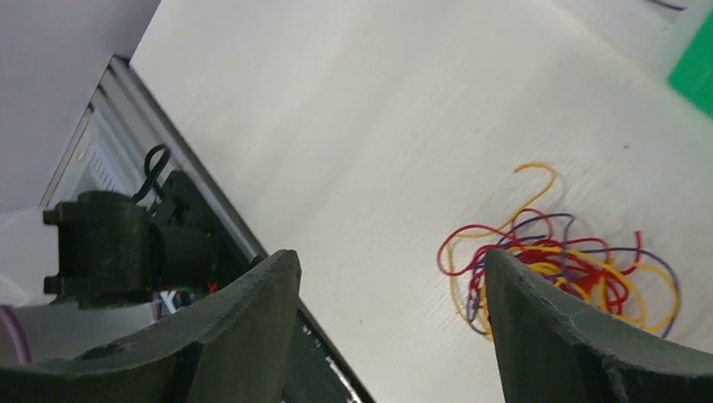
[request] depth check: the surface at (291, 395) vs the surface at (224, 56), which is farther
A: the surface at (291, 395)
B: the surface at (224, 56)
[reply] B
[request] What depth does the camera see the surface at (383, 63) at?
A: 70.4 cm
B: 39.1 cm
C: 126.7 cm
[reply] B
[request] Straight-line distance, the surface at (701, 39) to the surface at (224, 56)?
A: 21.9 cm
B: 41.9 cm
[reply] B
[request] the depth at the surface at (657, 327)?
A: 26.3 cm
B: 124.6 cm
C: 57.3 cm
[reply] A
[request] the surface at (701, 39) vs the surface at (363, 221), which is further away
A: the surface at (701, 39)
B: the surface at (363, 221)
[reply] B
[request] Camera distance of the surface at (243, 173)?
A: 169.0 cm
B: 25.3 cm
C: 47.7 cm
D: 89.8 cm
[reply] C
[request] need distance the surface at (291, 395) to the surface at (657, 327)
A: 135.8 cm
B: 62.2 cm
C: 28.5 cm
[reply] C
